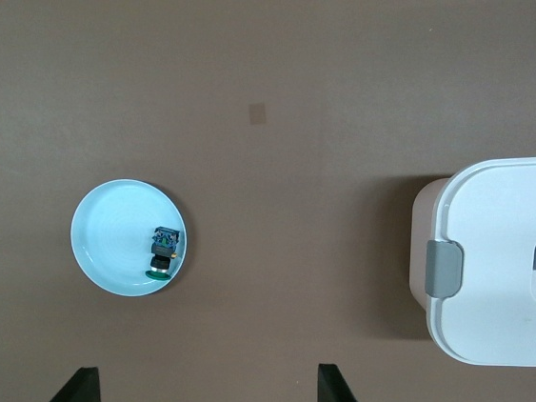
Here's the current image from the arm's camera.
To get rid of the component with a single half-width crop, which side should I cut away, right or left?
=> left
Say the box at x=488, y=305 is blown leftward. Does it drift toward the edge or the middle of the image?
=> the middle
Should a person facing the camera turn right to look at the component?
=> yes
